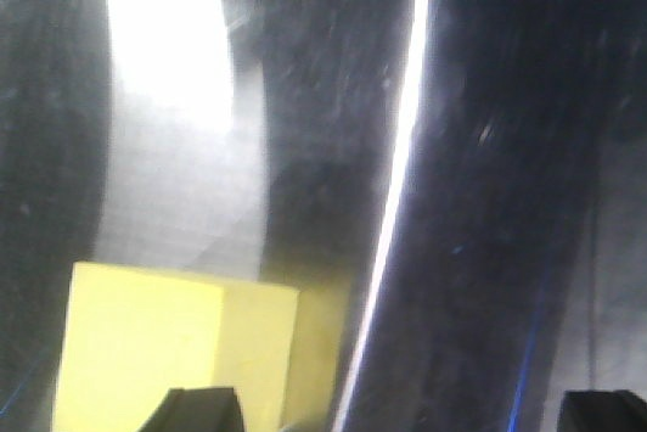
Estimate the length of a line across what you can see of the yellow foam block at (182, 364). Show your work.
True size ~ 8.0 cm
Endpoints: (63, 348), (286, 378)
Size in pixels = sqrt((286 - 63)**2 + (378 - 348)**2) = 225 px
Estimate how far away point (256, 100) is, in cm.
25.8
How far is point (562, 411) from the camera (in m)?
0.106
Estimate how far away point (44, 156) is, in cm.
28.4
